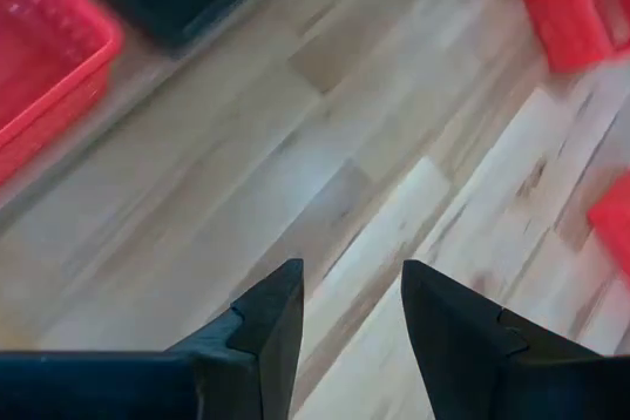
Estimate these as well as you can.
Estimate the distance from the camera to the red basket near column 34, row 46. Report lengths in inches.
7.9 in

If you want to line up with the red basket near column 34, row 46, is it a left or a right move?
left

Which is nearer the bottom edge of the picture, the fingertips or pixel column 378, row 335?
pixel column 378, row 335

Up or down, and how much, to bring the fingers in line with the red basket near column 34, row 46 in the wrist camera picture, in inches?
up: 2.8 in

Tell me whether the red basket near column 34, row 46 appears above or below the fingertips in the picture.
above

